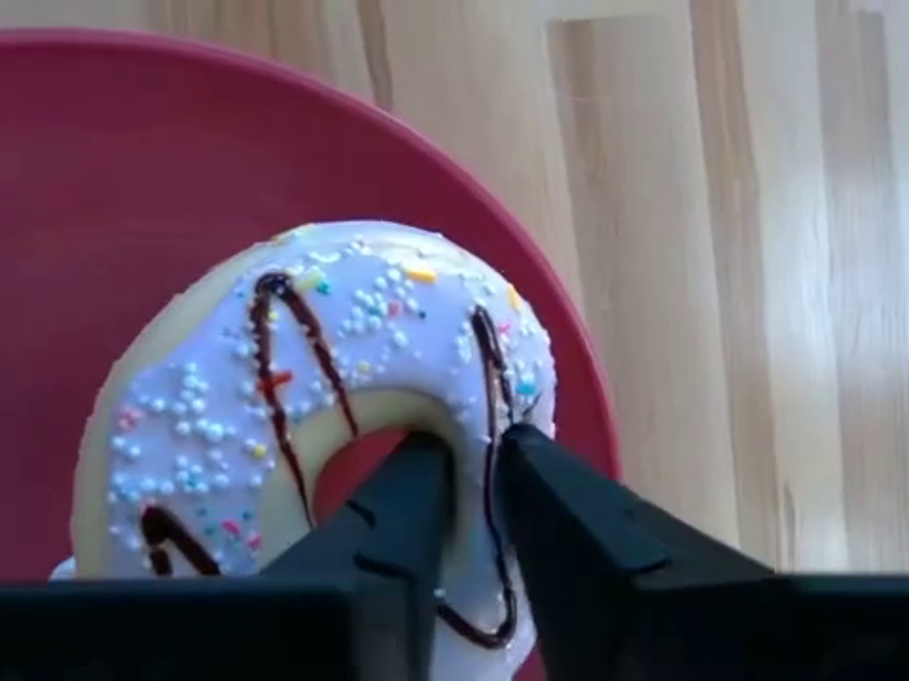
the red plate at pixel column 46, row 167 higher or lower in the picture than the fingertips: higher
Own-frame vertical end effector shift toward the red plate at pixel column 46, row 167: up
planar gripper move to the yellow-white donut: left: 2.0 cm, up: 2.6 cm
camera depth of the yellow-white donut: 9.0 cm
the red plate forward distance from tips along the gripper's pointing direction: 2.1 cm
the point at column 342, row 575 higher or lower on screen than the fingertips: lower
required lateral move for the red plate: left
